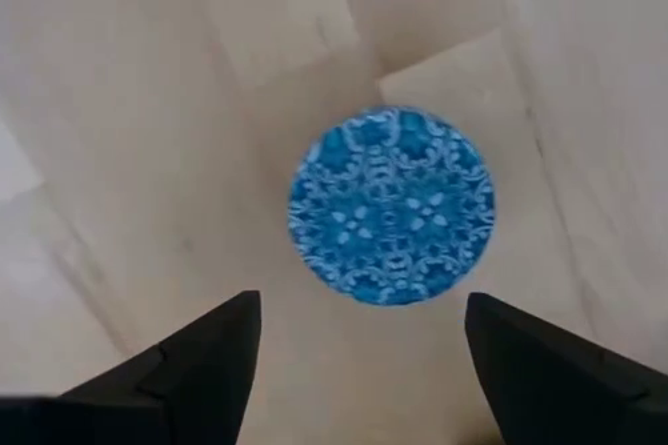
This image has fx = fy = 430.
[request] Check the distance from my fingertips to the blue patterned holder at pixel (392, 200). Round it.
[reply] 4 cm
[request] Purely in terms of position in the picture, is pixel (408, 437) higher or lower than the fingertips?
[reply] lower
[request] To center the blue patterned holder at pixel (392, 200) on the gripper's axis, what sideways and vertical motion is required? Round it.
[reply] right: 1 cm, up: 2 cm
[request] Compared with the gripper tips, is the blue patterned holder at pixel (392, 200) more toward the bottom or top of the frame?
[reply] top
